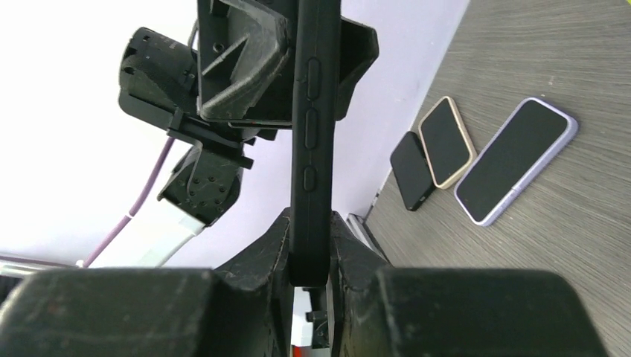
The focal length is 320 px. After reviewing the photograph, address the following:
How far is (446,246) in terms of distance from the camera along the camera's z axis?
44.3cm

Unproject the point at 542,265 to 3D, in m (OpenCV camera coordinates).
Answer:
(0.221, 0.085, 0.314)

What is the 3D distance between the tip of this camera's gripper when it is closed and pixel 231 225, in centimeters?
60.4

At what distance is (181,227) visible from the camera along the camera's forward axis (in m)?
0.306

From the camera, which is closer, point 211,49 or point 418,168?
point 211,49

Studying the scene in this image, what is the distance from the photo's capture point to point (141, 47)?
24.4 centimetres

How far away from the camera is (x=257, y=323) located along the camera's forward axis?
0.054 m

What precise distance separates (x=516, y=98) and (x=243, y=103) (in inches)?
14.84

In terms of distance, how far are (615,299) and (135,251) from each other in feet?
1.393

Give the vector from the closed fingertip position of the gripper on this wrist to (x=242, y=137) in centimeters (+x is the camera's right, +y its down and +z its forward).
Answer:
(-6.4, -5.5, 13.9)

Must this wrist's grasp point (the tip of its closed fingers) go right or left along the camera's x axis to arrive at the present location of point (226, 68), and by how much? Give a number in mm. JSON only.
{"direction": "left", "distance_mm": 44}

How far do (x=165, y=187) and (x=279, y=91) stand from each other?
164 mm

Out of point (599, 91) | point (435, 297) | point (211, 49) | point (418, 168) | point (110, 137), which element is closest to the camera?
point (435, 297)

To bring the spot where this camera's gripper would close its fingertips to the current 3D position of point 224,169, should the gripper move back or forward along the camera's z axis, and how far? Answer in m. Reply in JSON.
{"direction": "forward", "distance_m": 0.126}

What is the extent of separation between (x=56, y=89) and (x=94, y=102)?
60mm

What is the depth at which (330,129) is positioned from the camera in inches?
3.74

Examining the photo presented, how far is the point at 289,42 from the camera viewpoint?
0.393 ft

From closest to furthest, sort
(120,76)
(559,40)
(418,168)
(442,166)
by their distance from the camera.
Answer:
(120,76), (559,40), (442,166), (418,168)

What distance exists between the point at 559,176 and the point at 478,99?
18.0 centimetres

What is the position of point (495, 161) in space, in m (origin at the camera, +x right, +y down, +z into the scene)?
(0.217, -0.023, 0.390)

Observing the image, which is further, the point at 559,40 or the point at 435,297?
the point at 559,40

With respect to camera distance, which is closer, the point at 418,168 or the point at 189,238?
the point at 189,238

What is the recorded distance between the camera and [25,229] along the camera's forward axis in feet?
2.103

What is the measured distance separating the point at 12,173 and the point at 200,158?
578 millimetres

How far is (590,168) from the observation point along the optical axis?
0.974ft

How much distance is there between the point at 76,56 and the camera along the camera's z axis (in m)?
0.547

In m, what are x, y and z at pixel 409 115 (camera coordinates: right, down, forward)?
(0.199, -0.138, 0.693)
